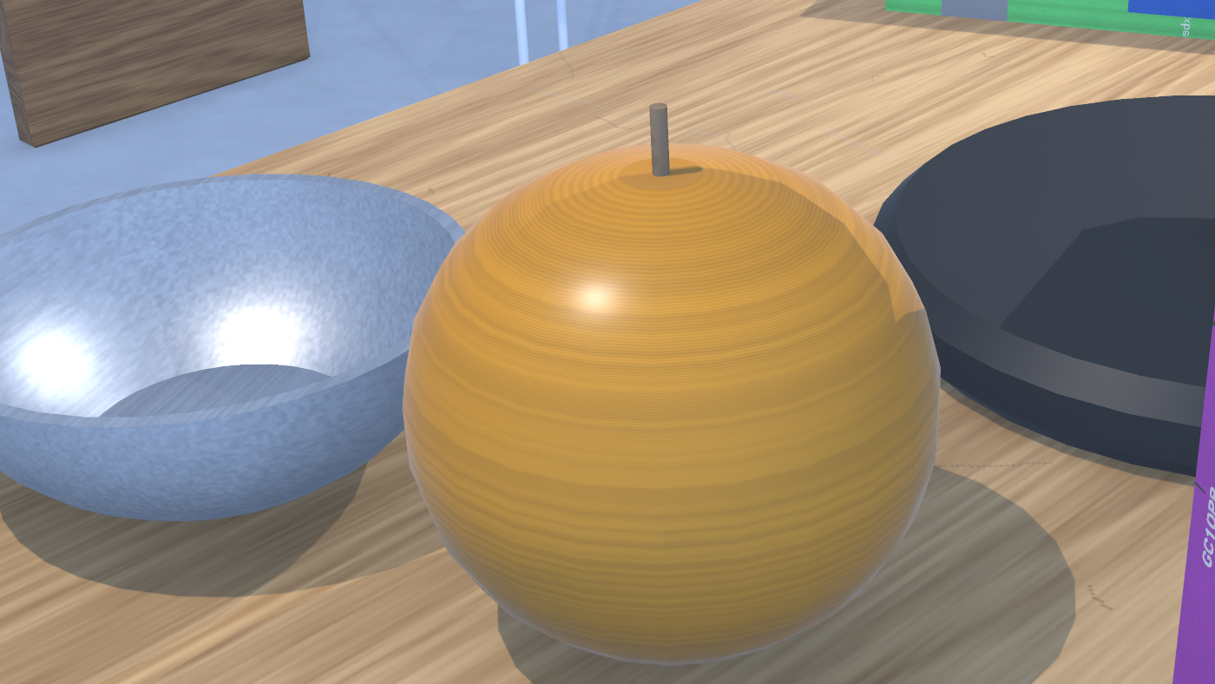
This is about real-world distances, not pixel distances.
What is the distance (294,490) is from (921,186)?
0.158 meters

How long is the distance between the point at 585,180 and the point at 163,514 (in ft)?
0.320

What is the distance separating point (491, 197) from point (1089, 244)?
0.149 m

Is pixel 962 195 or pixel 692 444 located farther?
pixel 962 195

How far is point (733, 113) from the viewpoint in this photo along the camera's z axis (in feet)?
1.613

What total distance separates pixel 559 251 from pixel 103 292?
0.488 ft

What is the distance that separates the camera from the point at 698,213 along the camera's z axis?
25.7cm

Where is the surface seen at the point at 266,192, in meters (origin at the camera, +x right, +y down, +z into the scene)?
(-0.069, -0.030, 0.377)

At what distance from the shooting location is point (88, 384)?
0.361 metres

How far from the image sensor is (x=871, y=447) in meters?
0.254

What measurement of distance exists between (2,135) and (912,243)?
2.030 meters

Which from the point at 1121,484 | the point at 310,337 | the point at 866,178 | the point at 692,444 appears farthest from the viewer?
the point at 866,178

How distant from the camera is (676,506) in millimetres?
246

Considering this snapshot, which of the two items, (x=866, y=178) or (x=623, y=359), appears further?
(x=866, y=178)

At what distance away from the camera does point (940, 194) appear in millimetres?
395

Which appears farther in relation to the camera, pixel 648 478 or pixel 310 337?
pixel 310 337

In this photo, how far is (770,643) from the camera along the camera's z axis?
0.885 feet

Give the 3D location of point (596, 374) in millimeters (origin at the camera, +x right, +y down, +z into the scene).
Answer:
(-1, 4, 246)

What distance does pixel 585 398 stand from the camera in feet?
0.807

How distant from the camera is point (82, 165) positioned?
213.4cm

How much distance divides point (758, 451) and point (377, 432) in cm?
9.0

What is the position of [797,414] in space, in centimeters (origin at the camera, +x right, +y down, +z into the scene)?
(2.5, 1.0, 24.7)

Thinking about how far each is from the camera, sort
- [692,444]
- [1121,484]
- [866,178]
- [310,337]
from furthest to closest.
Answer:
1. [866,178]
2. [310,337]
3. [1121,484]
4. [692,444]
